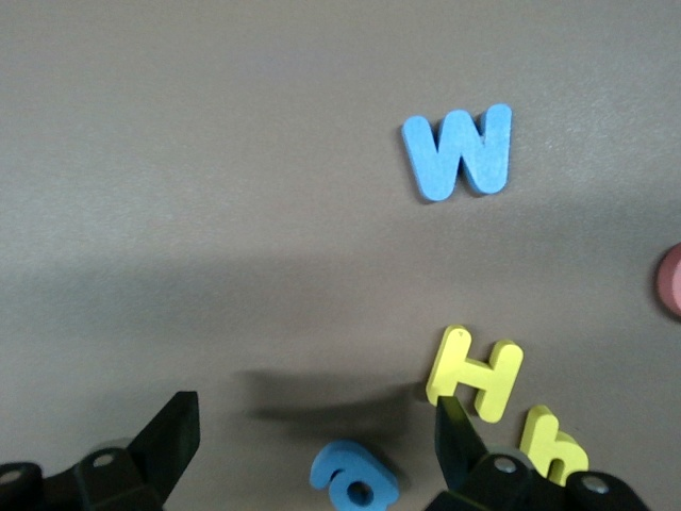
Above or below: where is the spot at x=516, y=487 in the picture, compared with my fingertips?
Below
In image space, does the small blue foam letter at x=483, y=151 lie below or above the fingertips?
Above
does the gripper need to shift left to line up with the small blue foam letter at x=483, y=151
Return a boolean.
False
